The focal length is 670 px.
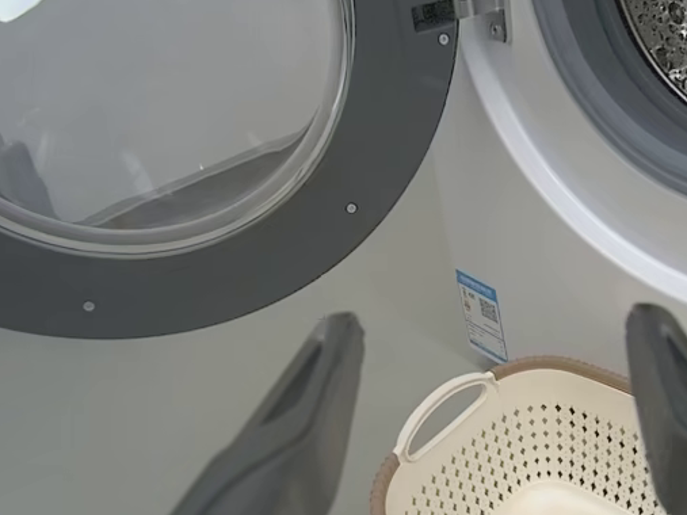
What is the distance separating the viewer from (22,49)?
1.390 feet

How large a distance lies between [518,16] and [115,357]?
0.759m

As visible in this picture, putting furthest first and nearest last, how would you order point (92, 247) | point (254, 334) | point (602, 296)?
1. point (254, 334)
2. point (602, 296)
3. point (92, 247)

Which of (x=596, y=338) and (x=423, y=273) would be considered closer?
(x=596, y=338)

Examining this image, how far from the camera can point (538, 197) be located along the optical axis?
0.549 m

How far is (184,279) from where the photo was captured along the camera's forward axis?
0.537 meters

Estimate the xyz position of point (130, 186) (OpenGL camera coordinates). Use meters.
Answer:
(-0.136, 0.047, -0.476)

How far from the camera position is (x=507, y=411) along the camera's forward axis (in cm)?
58.3

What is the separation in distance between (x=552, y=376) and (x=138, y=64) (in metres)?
0.398

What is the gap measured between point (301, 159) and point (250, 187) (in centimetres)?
4.2

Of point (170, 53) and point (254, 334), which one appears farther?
point (254, 334)

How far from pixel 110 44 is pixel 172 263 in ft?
0.534

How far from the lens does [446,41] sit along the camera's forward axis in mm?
500

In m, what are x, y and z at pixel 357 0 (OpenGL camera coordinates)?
(0.009, 0.176, -0.460)

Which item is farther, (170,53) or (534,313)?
(534,313)

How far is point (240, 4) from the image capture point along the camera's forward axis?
1.450 ft

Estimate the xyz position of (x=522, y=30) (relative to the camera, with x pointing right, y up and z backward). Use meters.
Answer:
(0.135, 0.176, -0.495)

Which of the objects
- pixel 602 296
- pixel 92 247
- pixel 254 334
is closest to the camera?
pixel 92 247

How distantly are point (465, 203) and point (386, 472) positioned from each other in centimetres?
27.0

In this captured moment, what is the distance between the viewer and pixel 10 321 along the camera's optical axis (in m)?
0.513

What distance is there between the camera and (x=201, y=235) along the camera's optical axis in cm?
44.2

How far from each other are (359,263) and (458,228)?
0.386m

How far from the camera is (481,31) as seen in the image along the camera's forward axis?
0.527 m
